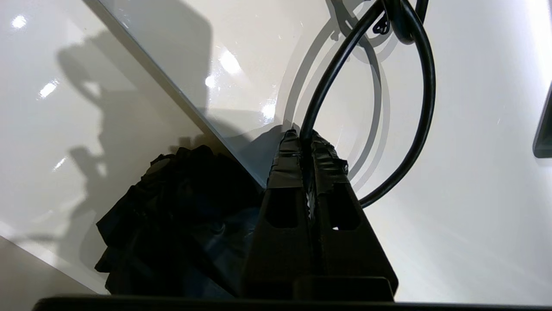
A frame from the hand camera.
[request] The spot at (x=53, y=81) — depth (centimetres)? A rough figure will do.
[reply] That's 20 cm.
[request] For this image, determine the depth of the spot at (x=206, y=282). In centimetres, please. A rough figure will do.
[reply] It's roughly 17 cm from the lens.
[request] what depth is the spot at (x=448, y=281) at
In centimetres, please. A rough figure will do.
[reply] Estimated at 23 cm.
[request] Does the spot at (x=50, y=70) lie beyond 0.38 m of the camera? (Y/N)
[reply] N.
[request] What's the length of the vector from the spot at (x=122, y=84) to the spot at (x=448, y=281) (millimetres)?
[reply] 311 mm or so.
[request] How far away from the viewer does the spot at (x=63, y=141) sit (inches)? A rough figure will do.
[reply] 8 in or so.
